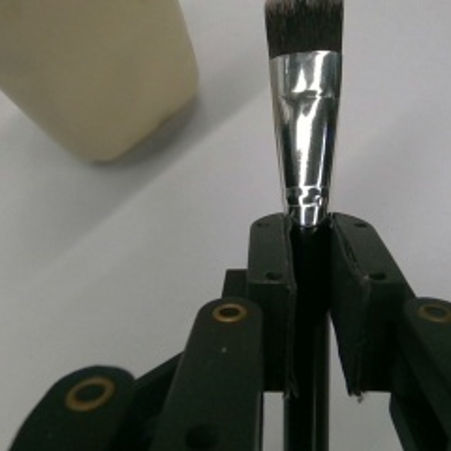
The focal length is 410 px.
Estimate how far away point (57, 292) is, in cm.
19.3
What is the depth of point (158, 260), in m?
0.194
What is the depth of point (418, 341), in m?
0.065
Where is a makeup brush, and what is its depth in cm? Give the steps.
Position in the image: (303, 23)
Edges: (275, 113), (337, 113)
Apparent size = 337 - 275 = 62 px
Actual size ≈ 1.4 cm
Distance from the camera = focal length · actual size / apparent size = 410 · 1.4 / 62 = 9.3 cm
